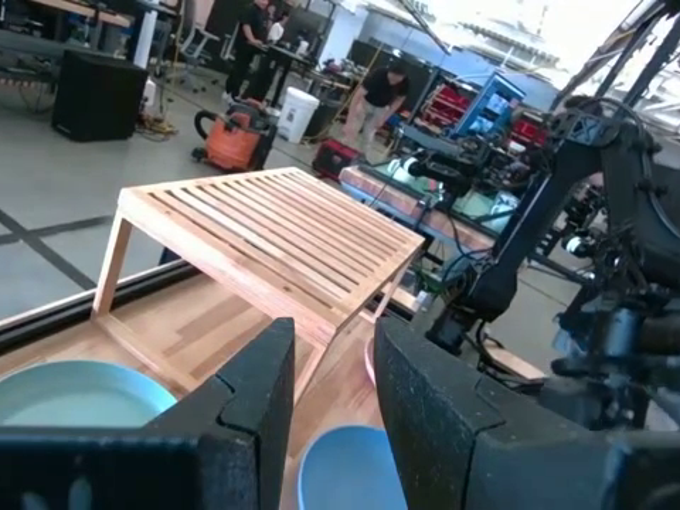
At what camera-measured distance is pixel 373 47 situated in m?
4.999

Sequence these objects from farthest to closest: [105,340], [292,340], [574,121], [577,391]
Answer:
[574,121] > [105,340] > [577,391] > [292,340]

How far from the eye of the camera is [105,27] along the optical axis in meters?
3.356

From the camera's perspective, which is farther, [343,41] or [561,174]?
[343,41]

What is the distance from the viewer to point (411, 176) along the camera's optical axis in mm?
1769

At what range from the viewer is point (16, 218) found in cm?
204.0

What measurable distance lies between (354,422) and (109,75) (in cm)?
332.4

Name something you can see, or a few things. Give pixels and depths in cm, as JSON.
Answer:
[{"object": "shelf", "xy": [265, 233], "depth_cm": 49.0}]

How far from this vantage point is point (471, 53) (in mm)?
4966

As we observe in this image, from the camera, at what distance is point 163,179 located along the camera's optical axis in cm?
319.3

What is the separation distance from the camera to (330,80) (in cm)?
496.6

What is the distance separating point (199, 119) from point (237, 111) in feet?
3.055

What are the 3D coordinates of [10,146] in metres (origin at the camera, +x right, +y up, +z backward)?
(-2.033, 0.671, -2.638)

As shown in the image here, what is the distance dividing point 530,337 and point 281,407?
330.8 centimetres

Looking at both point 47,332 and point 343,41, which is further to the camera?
point 343,41

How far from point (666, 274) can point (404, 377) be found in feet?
1.618

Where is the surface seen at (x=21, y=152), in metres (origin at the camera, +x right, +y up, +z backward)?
(-1.963, 0.636, -2.647)

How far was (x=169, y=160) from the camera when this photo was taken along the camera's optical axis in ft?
11.602
